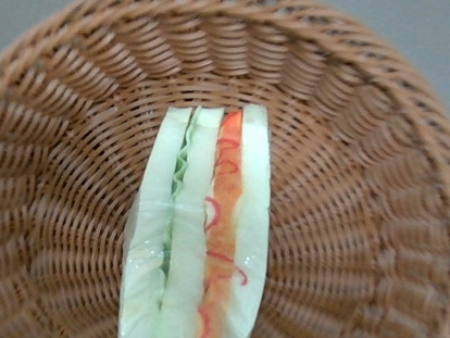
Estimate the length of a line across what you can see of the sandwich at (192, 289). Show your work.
Actual size ≈ 4.8 cm
Opposite edges: (122, 284), (262, 295)
Size in the image = √((262 - 122)² + (295 - 284)²) = 140 px
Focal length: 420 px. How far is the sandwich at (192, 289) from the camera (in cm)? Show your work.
Distance from the camera = focal length · actual size / size in the image = 420 · 4.8 / 140 = 14.4 cm
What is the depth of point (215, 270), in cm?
14.5
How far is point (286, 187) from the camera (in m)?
0.247
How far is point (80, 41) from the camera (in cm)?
20.1
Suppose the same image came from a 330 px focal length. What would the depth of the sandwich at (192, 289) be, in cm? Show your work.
Distance from the camera = focal length · actual size / size in the image = 330 · 4.8 / 140 = 11.3 cm
